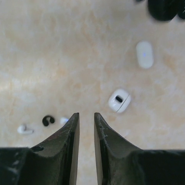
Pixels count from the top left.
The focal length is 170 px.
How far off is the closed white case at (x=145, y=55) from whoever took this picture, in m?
Roughly 0.391 m
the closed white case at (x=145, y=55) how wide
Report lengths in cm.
Roughly 4.0 cm
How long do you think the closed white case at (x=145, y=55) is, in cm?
Roughly 6.6 cm
